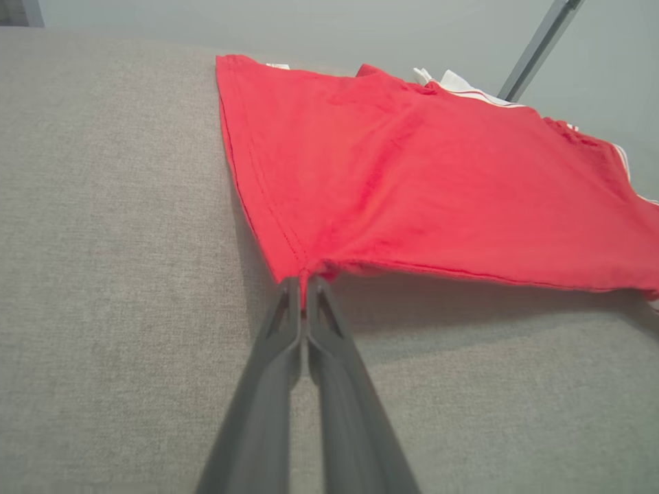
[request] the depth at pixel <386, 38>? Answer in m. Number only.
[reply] 0.713
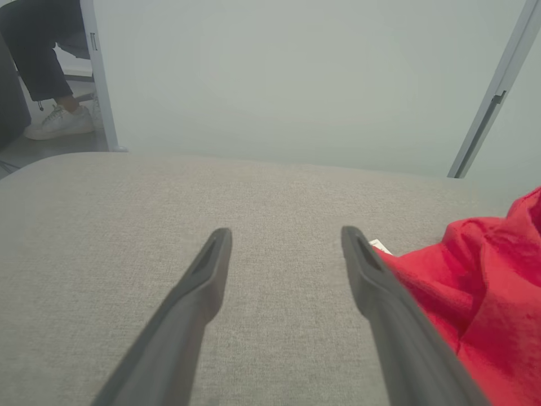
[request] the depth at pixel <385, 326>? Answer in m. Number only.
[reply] 0.064
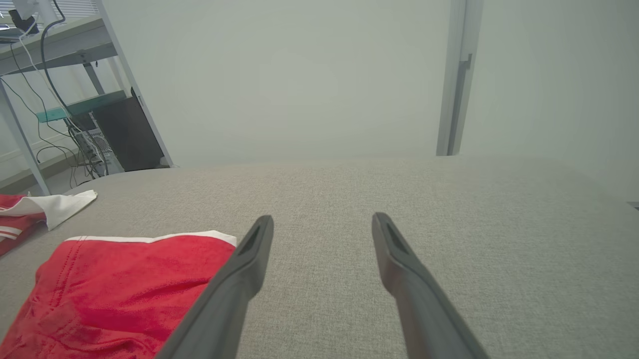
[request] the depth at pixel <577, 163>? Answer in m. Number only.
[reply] 0.667
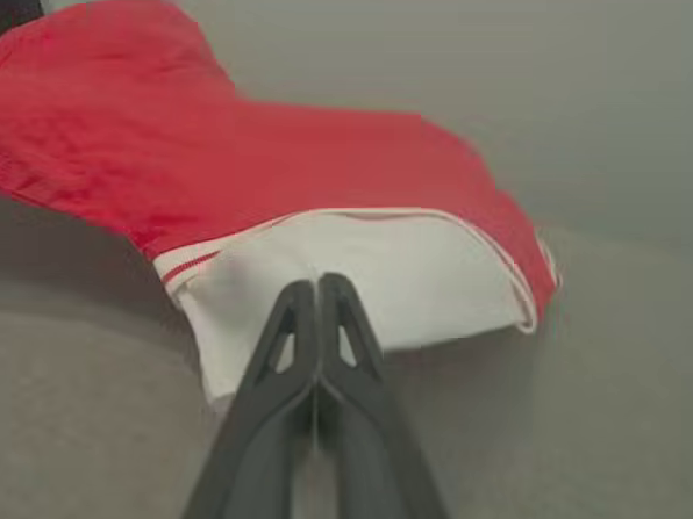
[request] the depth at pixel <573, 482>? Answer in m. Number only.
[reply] 0.225
